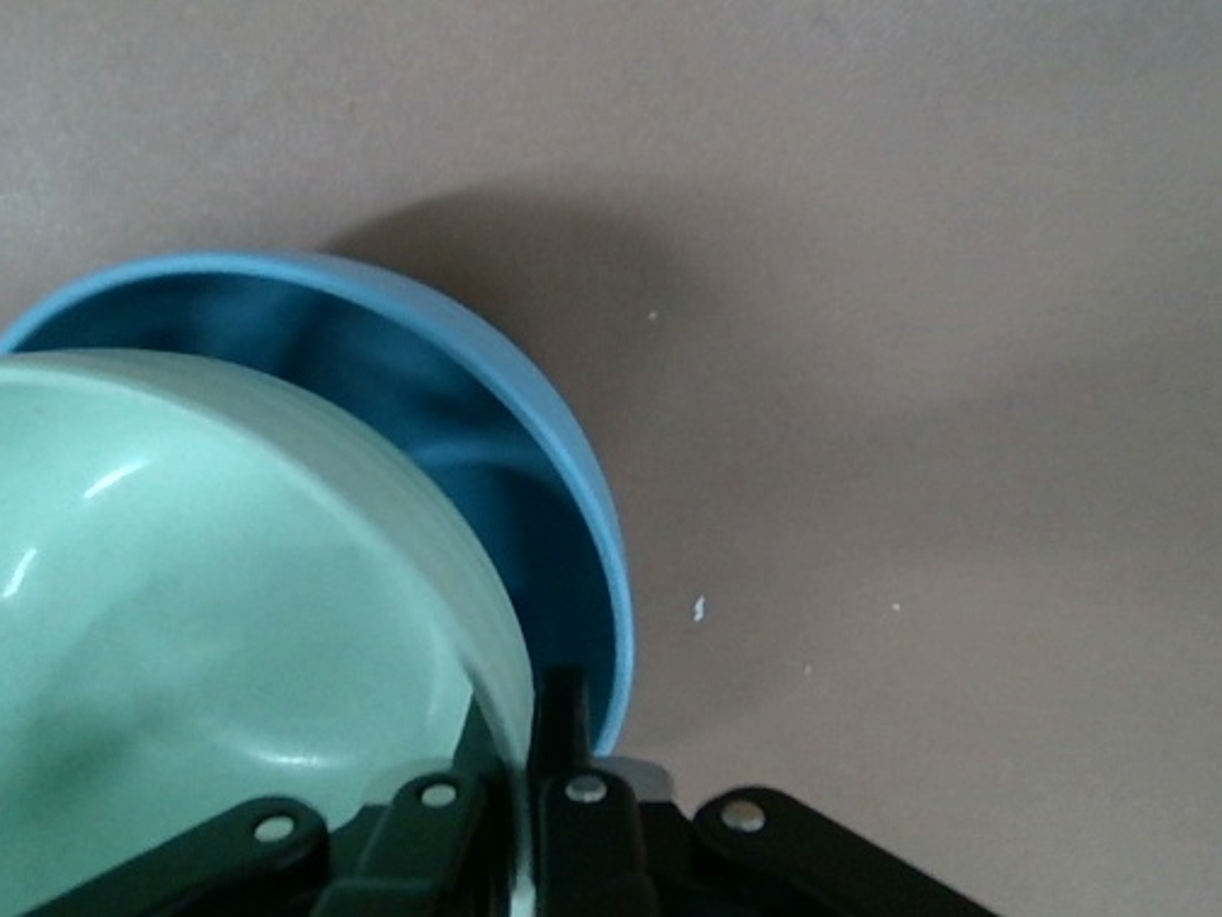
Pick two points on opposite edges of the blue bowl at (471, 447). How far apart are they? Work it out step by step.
Real size ≈ 11.1 cm
Opposite edges: (127, 265), (631, 594)
Size in the image = √((631 − 127)² + (594 − 265)²) = 602 px
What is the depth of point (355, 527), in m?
0.122
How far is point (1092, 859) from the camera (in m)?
0.233
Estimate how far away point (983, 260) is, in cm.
19.2
